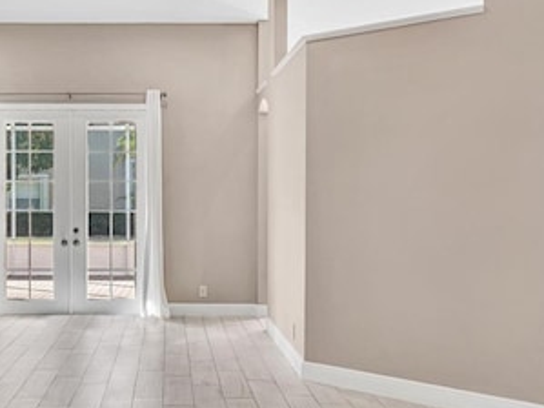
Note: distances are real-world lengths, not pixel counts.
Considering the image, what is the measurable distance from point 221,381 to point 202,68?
409 centimetres

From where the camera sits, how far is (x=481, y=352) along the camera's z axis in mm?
4053

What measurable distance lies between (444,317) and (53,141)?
4962mm

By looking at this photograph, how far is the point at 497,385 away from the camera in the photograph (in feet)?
13.1

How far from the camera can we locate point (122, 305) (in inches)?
291

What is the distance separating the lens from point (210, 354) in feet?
18.1

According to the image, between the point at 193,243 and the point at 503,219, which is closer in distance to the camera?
the point at 503,219

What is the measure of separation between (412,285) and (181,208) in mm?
3742

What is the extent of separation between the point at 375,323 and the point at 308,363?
61 cm

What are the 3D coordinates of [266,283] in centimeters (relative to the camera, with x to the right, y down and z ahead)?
(-8, 89, 746)

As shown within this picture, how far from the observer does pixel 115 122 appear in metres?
7.46

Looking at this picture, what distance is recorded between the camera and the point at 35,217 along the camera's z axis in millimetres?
7309

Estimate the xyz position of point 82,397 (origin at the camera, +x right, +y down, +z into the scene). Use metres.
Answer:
(-1.23, 1.26, 4.11)

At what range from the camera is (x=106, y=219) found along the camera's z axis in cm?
743

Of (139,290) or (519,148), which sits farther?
(139,290)

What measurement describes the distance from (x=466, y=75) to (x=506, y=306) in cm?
137

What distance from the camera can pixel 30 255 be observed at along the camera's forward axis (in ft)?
23.9

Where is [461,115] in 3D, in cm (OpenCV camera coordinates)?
(111, -52, 415)

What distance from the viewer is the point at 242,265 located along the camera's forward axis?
7537 mm

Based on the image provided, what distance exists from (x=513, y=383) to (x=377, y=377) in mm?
836

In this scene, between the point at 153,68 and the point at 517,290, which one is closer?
the point at 517,290
